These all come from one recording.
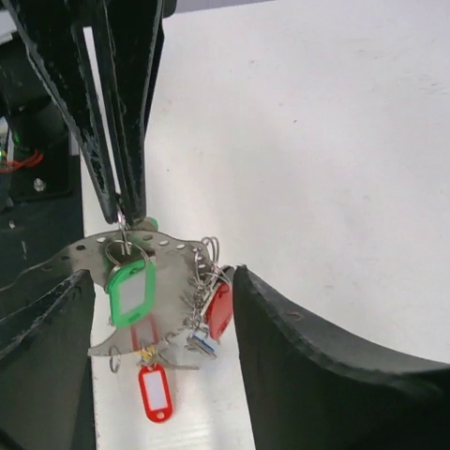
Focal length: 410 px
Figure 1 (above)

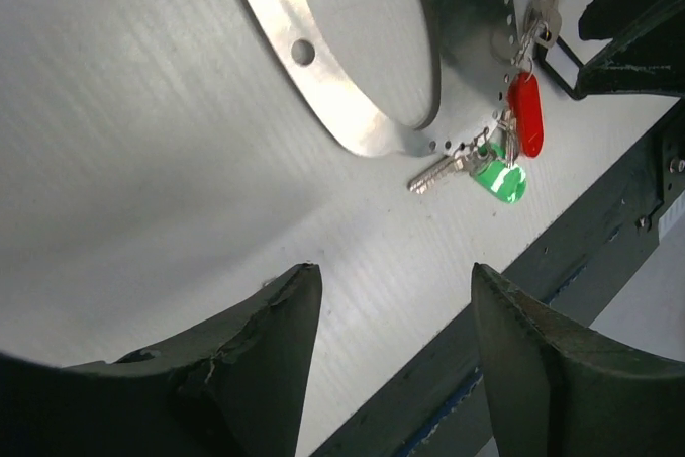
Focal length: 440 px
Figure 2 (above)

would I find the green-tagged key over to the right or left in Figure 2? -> Right
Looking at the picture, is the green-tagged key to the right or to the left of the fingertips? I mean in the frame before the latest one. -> Left
